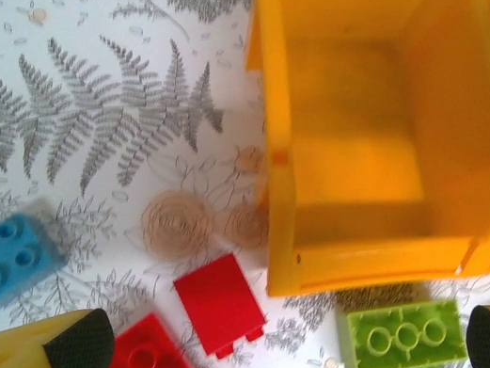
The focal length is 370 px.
To move the orange bin seen at (401,88) to the centre of the picture, should it be slid left or right?
left
Which way should the orange bin seen at (401,88) slide to reach the nearer side edge of the photo, left or right?
right
